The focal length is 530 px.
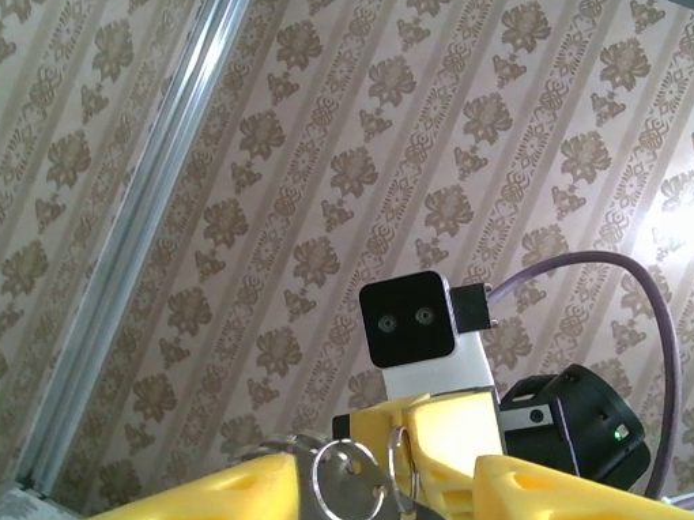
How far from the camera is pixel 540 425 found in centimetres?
21.9

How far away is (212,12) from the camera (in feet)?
2.461

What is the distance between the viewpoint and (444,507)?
0.156 m

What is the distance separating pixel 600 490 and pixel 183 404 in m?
0.759

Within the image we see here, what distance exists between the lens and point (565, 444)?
0.696 ft

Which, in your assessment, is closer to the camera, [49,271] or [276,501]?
[276,501]

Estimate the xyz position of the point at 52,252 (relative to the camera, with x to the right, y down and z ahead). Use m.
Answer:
(-0.355, -0.009, 0.658)

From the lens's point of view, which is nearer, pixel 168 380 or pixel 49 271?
pixel 49 271

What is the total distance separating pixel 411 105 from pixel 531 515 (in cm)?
71.3

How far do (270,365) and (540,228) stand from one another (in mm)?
415

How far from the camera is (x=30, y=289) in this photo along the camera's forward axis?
0.648 metres

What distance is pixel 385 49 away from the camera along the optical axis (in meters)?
0.741

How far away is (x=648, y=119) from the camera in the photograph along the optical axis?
684mm

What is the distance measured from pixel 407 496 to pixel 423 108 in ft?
2.118

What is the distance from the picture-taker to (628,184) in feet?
2.244

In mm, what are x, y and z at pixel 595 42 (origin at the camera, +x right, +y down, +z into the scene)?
(333, -291, 700)

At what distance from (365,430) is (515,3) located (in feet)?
2.357

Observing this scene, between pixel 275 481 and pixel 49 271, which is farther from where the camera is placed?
pixel 49 271

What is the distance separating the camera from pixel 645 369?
66.7 cm

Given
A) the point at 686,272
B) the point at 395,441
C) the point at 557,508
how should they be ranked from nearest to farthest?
1. the point at 557,508
2. the point at 395,441
3. the point at 686,272

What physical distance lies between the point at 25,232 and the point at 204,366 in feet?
0.928

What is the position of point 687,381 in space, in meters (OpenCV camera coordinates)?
(0.447, 0.159, 0.658)

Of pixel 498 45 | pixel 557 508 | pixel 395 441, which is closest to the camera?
pixel 557 508
